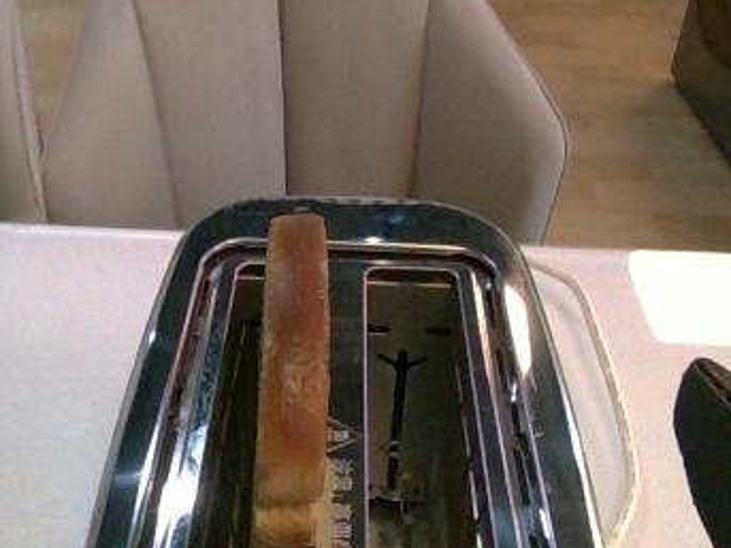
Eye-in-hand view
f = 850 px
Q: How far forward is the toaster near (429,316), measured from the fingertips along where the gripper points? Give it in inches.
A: 8.4 inches
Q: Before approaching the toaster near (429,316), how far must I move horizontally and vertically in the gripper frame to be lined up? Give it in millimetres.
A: right by 66 millimetres, then down by 159 millimetres
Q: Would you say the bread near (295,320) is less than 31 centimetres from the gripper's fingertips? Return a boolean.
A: true
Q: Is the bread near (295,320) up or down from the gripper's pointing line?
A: down
